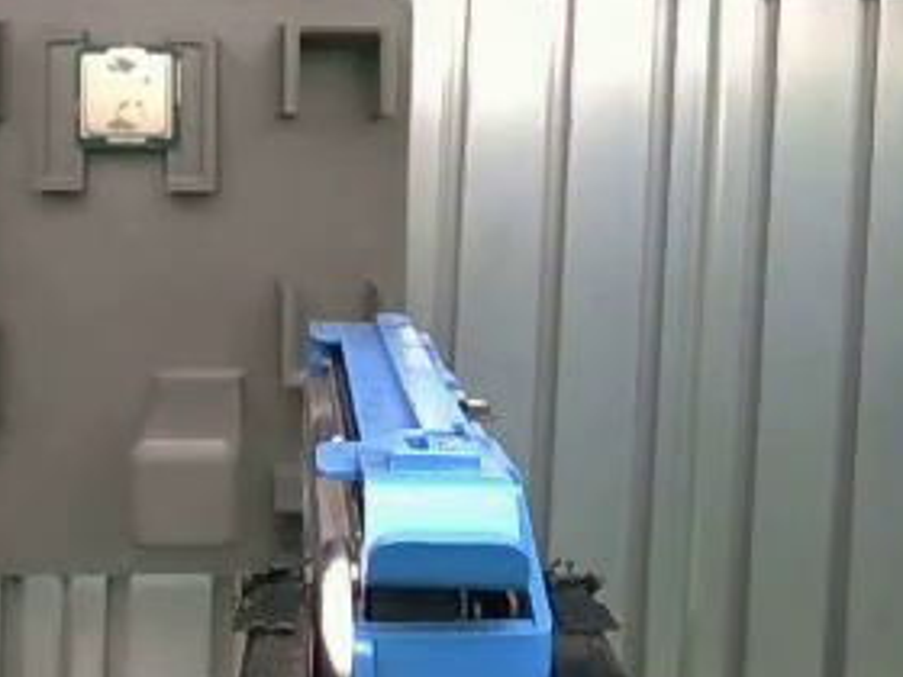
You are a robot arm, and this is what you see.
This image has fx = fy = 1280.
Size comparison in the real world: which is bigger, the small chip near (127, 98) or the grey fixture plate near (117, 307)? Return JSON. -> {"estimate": "grey fixture plate"}
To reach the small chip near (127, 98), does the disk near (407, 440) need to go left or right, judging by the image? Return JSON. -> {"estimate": "left"}
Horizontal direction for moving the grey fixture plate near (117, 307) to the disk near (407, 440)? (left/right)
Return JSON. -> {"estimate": "right"}
